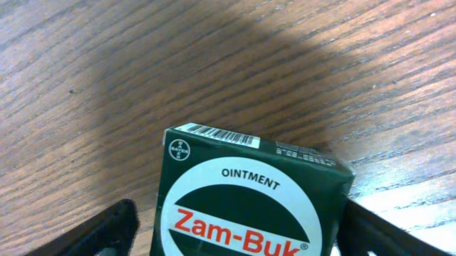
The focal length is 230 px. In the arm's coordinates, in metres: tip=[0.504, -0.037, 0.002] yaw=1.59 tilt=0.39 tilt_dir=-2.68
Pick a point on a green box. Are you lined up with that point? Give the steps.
Green box: at (254, 190)
Spot straight below the gripper: (227, 210)
Offset right in the picture ~ 0.012 m
Offset up in the picture ~ 0.017 m
Picture right, in the arm's axes = (cos(yaw), sin(yaw)) = (cos(1.59), sin(1.59)) = (-0.019, 1.000)
Picture up, in the arm's axes = (-sin(yaw), cos(yaw)) = (-1.000, -0.019)
Move = offset right * picture right + offset up * picture up = 0.012 * (-0.019, 1.000) + 0.017 * (-1.000, -0.019) = (-0.017, 0.012) m
Target = tip + move = (0.504, -0.037) + (-0.017, 0.012) = (0.487, -0.025) m
Length of the move = sqrt((-0.017)**2 + 0.012**2) = 0.021 m
Lined up (within 0.02 m)? 0.021 >= 0.02, so no
